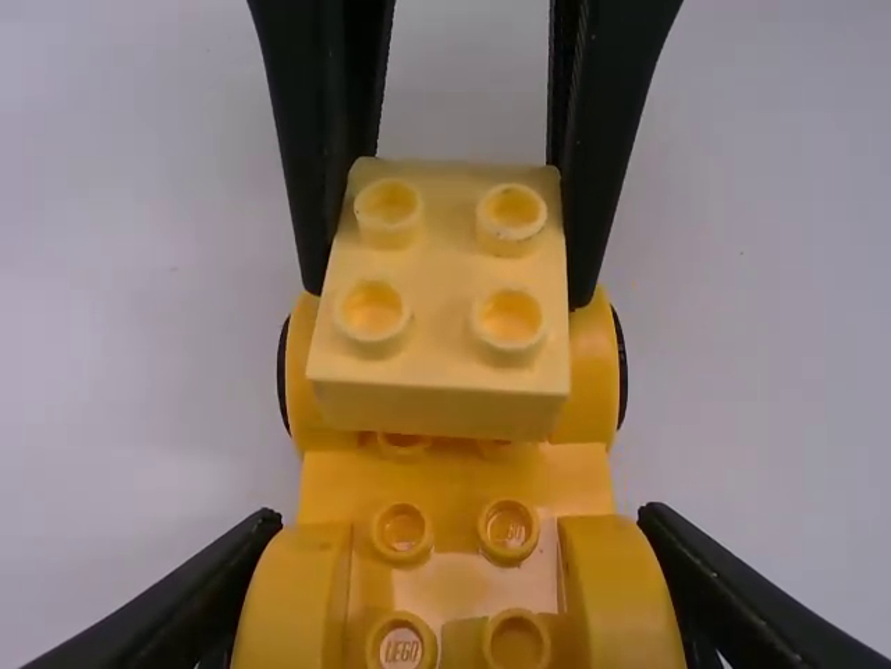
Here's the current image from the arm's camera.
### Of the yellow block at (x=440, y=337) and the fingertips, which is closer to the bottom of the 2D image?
The fingertips

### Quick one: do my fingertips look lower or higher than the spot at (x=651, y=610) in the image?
Higher

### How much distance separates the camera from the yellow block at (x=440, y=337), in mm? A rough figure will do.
68mm

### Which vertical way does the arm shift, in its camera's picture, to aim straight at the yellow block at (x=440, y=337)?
Up

